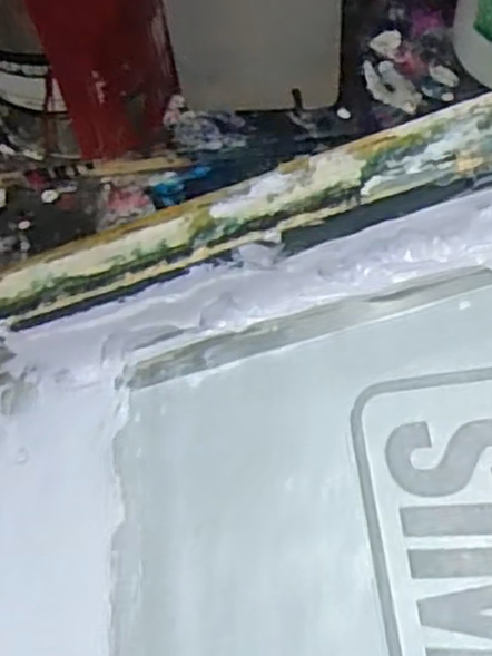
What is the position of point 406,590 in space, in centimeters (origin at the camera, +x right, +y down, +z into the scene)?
(5.3, 8.5, 27.0)

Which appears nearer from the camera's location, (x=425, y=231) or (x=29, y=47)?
(x=425, y=231)

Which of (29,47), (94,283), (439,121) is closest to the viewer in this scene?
(439,121)

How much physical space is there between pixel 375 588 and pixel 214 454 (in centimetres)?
8.0

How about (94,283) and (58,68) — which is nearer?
(94,283)

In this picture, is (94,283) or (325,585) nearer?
(325,585)

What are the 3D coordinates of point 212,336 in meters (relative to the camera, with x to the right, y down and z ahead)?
(-0.013, 0.003, 0.337)

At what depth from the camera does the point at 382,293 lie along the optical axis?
307 mm

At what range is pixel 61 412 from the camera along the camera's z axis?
0.359m

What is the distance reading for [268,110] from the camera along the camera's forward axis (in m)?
0.493

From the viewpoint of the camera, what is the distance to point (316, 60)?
45.9cm

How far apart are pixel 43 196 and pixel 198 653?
0.299 meters

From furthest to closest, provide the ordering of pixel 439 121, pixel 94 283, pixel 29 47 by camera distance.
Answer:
pixel 29 47 > pixel 94 283 > pixel 439 121

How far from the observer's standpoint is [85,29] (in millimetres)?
399

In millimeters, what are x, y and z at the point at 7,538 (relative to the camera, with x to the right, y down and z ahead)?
(-95, 84, 352)

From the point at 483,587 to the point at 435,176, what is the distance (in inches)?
5.35

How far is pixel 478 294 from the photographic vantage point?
29.3cm

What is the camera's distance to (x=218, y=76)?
46.6cm

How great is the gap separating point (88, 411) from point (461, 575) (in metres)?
0.168

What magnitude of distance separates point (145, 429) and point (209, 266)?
7.3cm

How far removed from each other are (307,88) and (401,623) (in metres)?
0.318

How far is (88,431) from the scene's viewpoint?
13.81 inches

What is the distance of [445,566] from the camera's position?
268mm
